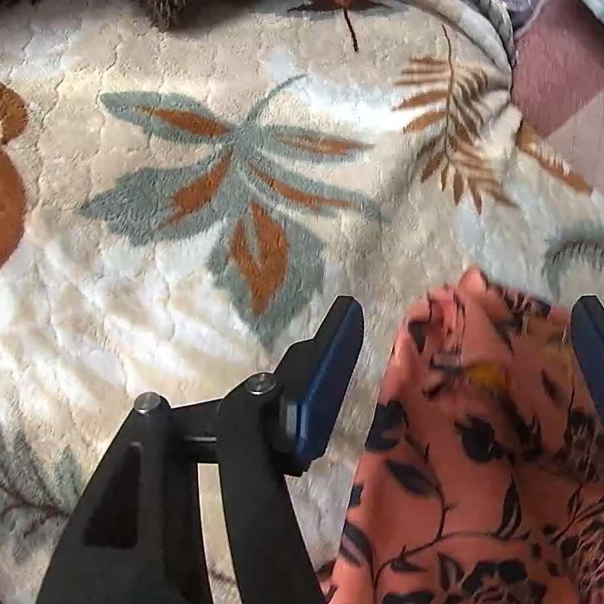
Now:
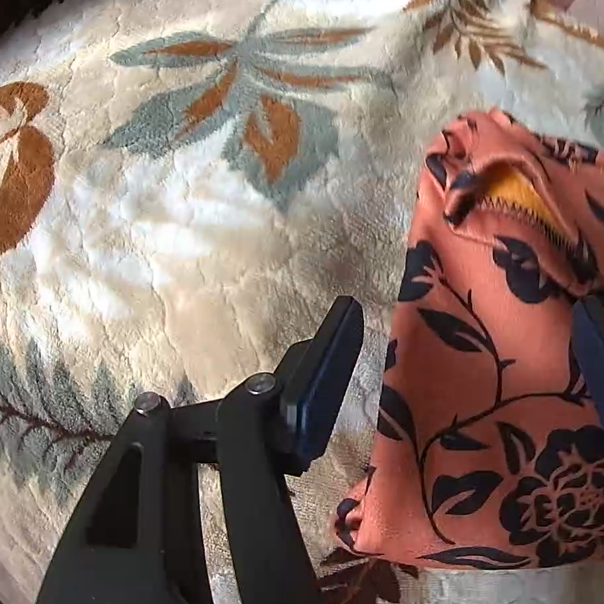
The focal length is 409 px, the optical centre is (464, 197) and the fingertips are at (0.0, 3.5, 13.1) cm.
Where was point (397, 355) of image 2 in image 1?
[362, 497]
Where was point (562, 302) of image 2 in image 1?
[504, 463]
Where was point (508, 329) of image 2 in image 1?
[456, 480]
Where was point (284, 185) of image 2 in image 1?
[269, 319]
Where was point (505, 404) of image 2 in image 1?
[445, 538]
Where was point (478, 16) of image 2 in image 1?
[468, 142]
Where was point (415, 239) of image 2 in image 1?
[387, 397]
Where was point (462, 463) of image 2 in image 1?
[406, 582]
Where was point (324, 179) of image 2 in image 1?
[307, 317]
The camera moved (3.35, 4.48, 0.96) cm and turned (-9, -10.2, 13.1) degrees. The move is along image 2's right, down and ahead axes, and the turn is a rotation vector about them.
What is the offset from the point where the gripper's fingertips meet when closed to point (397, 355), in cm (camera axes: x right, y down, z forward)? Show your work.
Same point in image 1: (362, 497)
Lens distortion: significant, but it mostly cancels in the depth
Corrected for the turn = (362, 497) rotated by (9, 10.2, -13.1) degrees = (498, 410)
Disparity in x = 498 - 397 = 101 px
Pixels from centre = 498 - 464 = 34 px
Depth = (focal length × move right - pixels from centre × move ahead) / disparity = (409 × 3.35 - 34 × 0.96) / 101 = (1370.15 - 32.64) / 101 = 1337.51 / 101 = 13.2 cm
Right of the camera ≈ -2.3 cm
Down from the camera ≈ 5.4 cm
Offset = (right, down, depth) - fingertips = (-2.3, 5.4, 13.2) - (0.0, 3.5, 13.1) = (-2.3, 1.9, 0.1) cm
Between the fingers? no
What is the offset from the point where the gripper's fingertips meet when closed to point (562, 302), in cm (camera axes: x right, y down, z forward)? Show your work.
Same point in image 1: (504, 463)
Lens distortion: too large to triangulate
Depth by eye ≈ 16.5 cm
Right of the camera ≈ 4.1 cm
Down from the camera ≈ 4.4 cm
Offset = (right, down, depth) - fingertips = (4.1, 4.4, 16.5) - (0.0, 3.5, 13.1) = (4.1, 0.9, 3.4) cm
Between the fingers? no
